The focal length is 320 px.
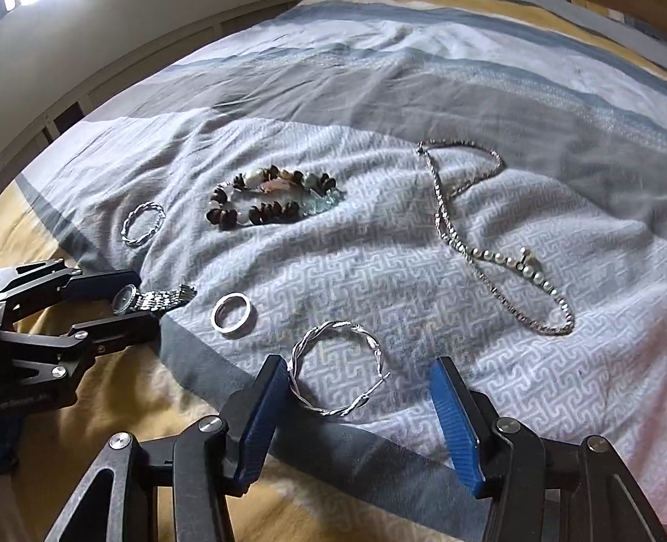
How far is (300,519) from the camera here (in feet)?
0.278

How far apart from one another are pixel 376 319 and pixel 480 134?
169 millimetres

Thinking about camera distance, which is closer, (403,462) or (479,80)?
(403,462)

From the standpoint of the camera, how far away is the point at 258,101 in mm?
300

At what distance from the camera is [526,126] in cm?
20.9

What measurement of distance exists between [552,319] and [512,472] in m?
0.090

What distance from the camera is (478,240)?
14.9cm

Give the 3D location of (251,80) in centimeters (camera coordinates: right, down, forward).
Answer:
(-11.3, -25.0, 35.8)

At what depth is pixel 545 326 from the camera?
0.116 metres

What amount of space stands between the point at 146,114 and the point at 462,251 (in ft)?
1.521

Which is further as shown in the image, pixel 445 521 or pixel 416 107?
pixel 416 107

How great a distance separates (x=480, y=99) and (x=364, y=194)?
17.8cm

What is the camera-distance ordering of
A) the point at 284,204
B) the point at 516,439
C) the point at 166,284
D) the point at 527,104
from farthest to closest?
the point at 527,104, the point at 284,204, the point at 166,284, the point at 516,439

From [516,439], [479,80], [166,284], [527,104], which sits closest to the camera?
[516,439]

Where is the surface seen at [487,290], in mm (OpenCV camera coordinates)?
(69, 8, 131)

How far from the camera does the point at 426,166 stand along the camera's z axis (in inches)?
7.31

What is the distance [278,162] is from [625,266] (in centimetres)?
23.1

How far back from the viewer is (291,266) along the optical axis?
5.99 inches

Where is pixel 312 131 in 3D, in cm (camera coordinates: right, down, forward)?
(-1.8, -10.9, 23.2)

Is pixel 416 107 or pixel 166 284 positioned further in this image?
pixel 416 107

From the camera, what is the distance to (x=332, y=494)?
0.293ft

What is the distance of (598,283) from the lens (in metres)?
0.122

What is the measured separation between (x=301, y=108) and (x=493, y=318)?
0.242 m
